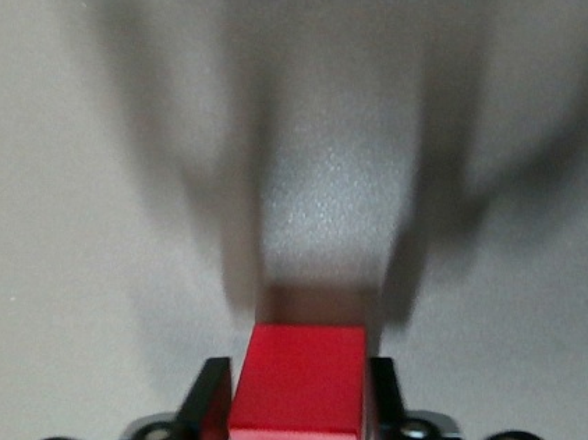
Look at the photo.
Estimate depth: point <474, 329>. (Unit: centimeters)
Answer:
16.3 cm
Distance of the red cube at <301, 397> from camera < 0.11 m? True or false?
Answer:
False
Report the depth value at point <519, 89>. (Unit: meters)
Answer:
0.118 m
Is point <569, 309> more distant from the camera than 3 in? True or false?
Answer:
True
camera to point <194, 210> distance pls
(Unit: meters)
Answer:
0.152 m
